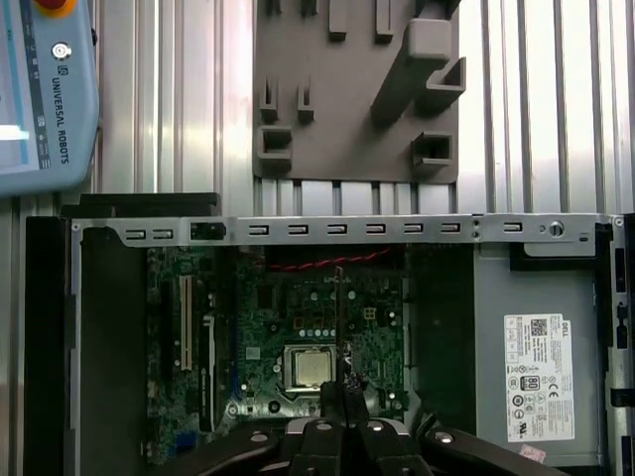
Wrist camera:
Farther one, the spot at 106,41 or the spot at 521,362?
The spot at 106,41 is further away.
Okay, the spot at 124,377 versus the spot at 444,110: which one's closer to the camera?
The spot at 124,377.
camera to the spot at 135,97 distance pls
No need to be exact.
Estimated at 388 mm.
